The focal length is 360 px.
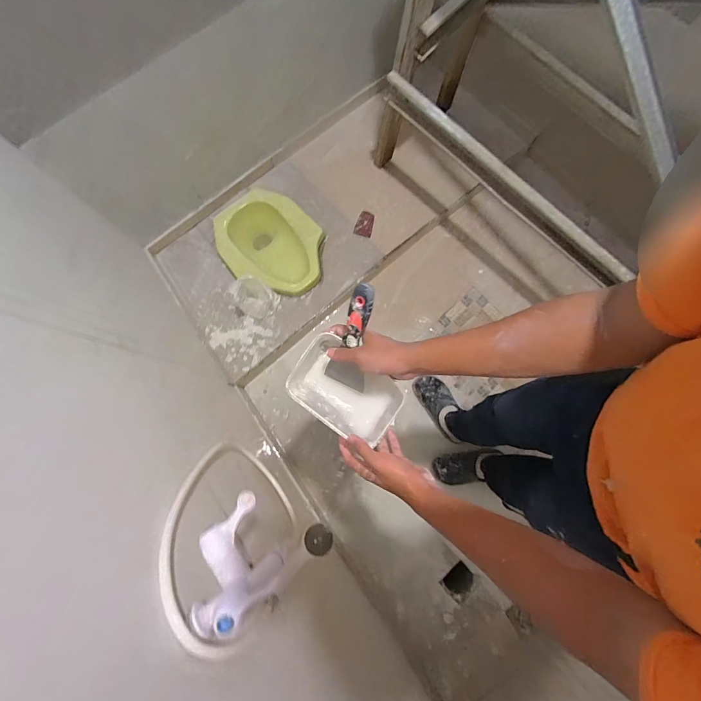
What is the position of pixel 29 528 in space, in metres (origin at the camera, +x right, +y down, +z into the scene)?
(-0.435, 0.241, 0.494)

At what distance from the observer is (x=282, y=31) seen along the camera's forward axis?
1069 millimetres

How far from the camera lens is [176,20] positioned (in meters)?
1.042

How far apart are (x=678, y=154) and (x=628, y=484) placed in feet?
2.440

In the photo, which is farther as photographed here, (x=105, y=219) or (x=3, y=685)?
(x=105, y=219)

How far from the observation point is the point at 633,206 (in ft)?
4.854

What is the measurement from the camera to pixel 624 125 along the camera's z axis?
3.524ft

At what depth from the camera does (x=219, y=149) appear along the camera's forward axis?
1334 millimetres

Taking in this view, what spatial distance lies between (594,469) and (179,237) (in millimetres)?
1452

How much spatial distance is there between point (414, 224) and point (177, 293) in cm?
94.4

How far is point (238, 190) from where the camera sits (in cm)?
139.2

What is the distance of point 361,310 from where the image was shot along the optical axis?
0.487 metres

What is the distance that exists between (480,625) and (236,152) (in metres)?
1.893

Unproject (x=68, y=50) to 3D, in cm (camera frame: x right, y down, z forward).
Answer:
(-69.9, -74.5, 88.1)

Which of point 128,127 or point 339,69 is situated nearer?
point 128,127

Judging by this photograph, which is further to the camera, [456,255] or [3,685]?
[456,255]

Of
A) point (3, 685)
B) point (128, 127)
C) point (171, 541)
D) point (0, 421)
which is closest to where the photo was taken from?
point (3, 685)

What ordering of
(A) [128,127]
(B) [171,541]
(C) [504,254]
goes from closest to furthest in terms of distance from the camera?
(B) [171,541]
(A) [128,127]
(C) [504,254]

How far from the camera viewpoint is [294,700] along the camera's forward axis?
591 millimetres

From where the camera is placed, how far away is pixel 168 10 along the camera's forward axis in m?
1.017

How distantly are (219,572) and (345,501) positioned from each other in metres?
0.894

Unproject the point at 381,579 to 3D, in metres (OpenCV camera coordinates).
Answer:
(0.106, 0.775, 1.234)

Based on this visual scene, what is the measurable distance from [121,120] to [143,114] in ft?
0.230
